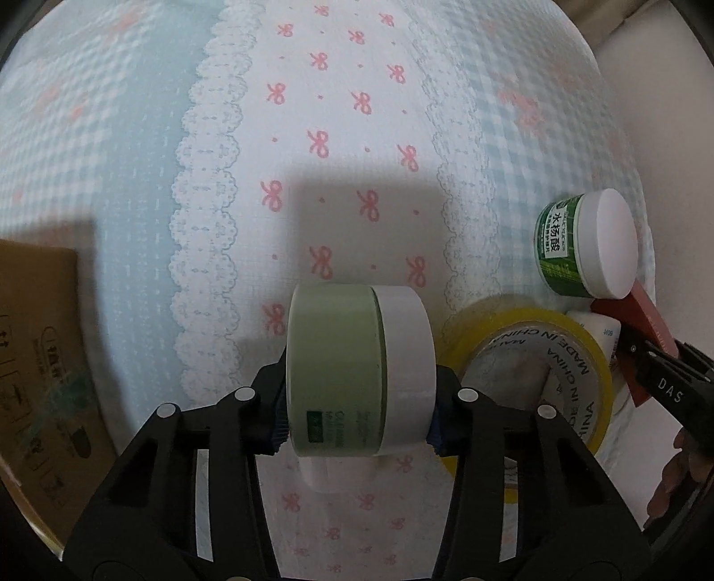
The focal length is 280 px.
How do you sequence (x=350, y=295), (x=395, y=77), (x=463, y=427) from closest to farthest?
1. (x=463, y=427)
2. (x=350, y=295)
3. (x=395, y=77)

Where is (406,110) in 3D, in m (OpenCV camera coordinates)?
(0.028, -0.096, 0.132)

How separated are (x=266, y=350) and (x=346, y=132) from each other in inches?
4.39

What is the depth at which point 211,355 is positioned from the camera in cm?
11.0

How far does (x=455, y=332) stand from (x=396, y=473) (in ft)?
0.297

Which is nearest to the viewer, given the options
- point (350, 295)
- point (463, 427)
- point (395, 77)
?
point (463, 427)

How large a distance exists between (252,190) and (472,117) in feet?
0.455

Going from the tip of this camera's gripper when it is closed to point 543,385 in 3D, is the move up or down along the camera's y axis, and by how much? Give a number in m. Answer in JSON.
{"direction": "down", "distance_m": 0.040}

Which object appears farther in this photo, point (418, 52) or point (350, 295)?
point (418, 52)

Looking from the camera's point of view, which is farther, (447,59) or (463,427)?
(447,59)

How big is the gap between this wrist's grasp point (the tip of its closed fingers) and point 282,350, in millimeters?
36

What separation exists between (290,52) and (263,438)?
0.607 ft

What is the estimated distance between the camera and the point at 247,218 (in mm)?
115

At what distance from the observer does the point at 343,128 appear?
12.5 centimetres

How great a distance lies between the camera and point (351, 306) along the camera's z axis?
91 mm

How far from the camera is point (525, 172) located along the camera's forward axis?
0.492 feet

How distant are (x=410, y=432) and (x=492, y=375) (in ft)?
0.302

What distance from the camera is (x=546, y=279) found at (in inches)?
5.84

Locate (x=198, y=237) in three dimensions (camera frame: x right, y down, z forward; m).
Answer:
(-0.072, -0.020, 0.110)

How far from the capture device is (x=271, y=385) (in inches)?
3.40

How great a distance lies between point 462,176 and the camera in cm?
13.9

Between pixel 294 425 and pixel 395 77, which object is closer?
pixel 294 425

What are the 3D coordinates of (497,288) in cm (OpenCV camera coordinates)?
(8.0, 0.4, 14.2)

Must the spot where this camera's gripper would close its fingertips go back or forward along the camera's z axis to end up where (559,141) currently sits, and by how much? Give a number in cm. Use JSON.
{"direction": "forward", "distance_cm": 3.0}

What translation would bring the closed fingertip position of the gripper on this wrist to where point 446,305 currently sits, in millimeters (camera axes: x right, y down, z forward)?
(46, -22, 5)

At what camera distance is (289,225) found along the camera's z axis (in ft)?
0.393

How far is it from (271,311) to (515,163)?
17.1cm
